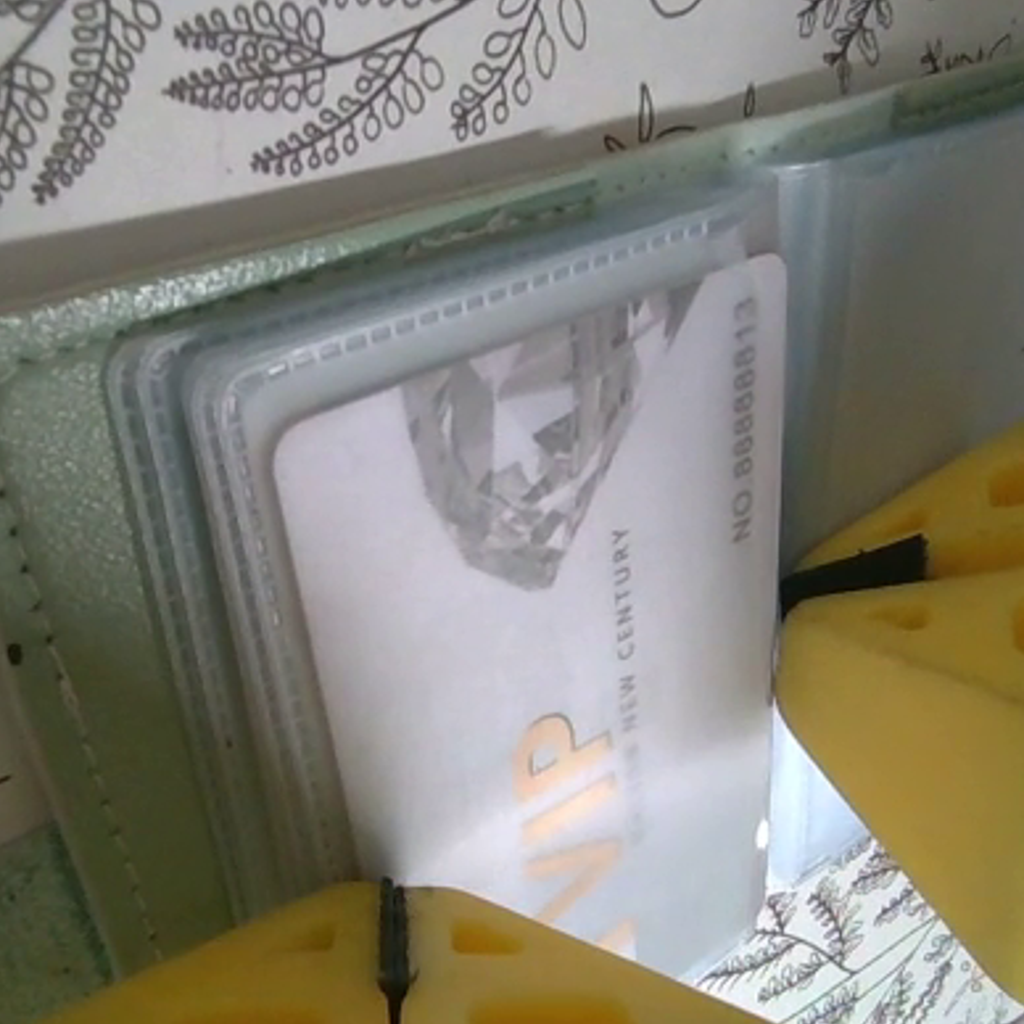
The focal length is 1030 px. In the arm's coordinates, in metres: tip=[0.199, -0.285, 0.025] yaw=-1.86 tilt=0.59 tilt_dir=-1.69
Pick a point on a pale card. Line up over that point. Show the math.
Pale card: at (523, 669)
Going straight down, the gripper lands at: (325, 869)
Offset right in the picture ≈ 0.015 m
Offset up in the picture ≈ 0.023 m
Picture right, in the arm's axes = (cos(yaw), sin(yaw)) = (cos(-1.86), sin(-1.86)) = (-0.285, -0.958)
Picture up, in the arm's axes = (-sin(yaw), cos(yaw)) = (0.958, -0.285)
Move = offset right · picture right + offset up · picture up = 0.015 · (-0.285, -0.958) + 0.023 · (0.958, -0.285) = (0.018, -0.021) m
New position = tip + move = (0.199, -0.285) + (0.018, -0.021) = (0.217, -0.306) m
Length of the move = √(0.018² + (-0.021)²) = 0.028 m
Lined up to begin with (within 0.02 m)? 0.028 ≥ 0.02, so no
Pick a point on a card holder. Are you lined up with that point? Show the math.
Card holder: at (35, 534)
Going straight down, the gripper lands at: (325, 869)
Offset right in the picture ≈ -0.025 m
Offset up in the picture ≈ 0.043 m
Picture right, in the arm's axes = (cos(yaw), sin(yaw)) = (cos(-1.86), sin(-1.86)) = (-0.285, -0.958)
Picture up, in the arm's axes = (-sin(yaw), cos(yaw)) = (0.958, -0.285)
Move = offset right · picture right + offset up · picture up = -0.025 · (-0.285, -0.958) + 0.043 · (0.958, -0.285) = (0.048, 0.012) m
New position = tip + move = (0.199, -0.285) + (0.048, 0.012) = (0.247, -0.273) m
Length of the move = √(0.048² + 0.012²) = 0.049 m
Lined up (within 0.02 m)? 0.049 ≥ 0.02, so no
